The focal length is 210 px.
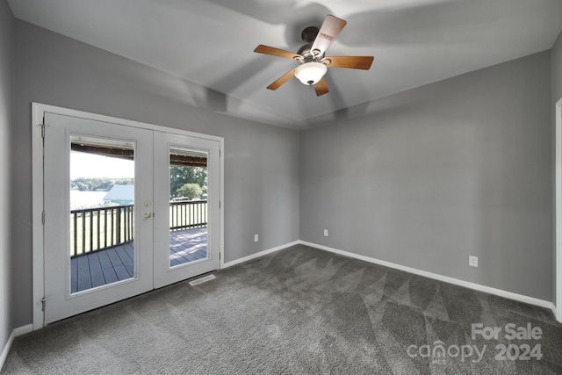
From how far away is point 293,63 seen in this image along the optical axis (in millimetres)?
2430

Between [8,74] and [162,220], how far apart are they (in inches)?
69.9

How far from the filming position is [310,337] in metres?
1.83

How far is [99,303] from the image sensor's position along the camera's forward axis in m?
2.20

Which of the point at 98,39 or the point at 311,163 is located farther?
the point at 311,163

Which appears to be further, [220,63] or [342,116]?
[342,116]

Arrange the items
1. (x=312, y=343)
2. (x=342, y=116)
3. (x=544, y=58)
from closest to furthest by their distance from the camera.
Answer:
(x=312, y=343), (x=544, y=58), (x=342, y=116)

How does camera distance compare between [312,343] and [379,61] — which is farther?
[379,61]

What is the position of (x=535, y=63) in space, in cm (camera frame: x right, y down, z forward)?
(274, -134, 226)

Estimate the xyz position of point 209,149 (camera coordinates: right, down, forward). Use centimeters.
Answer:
(-105, -56, 309)

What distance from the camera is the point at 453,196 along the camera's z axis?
2775 millimetres

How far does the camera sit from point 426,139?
9.77 feet

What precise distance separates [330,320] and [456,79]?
3.32m

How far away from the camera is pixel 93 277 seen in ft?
7.34

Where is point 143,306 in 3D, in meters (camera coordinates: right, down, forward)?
(-1.49, 1.28, 2.27)

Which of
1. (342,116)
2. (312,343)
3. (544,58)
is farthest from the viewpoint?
(342,116)

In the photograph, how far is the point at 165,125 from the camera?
2.66 m

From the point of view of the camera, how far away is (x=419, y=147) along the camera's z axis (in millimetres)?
3043

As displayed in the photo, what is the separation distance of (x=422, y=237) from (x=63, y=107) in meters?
4.49

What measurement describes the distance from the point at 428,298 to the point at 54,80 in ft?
14.7

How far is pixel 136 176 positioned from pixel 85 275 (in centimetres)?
114

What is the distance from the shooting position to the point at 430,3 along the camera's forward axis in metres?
1.64

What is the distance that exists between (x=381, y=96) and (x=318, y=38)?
7.15 ft
